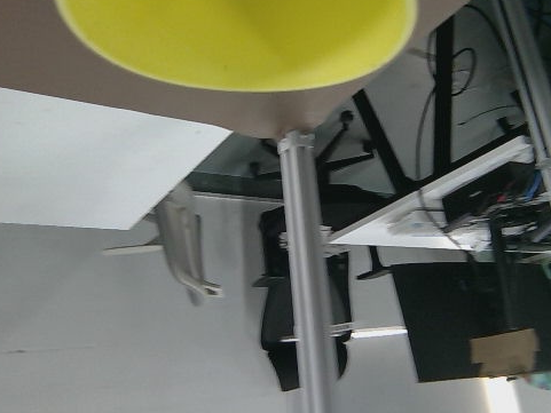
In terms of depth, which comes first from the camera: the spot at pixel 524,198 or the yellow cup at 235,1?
yellow cup at 235,1
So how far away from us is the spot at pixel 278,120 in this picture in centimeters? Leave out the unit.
66.0
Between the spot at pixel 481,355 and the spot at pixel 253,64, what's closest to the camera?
spot at pixel 253,64
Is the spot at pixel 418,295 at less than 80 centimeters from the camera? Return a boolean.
False
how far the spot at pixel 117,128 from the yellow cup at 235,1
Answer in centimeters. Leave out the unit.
75.7
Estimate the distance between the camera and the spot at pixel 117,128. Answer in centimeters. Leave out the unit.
85.7
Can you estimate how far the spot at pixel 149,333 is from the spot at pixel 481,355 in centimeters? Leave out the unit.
156.2
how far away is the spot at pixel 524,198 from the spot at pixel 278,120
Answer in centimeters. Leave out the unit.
72.8
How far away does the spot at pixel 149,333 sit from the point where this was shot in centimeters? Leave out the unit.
246.5
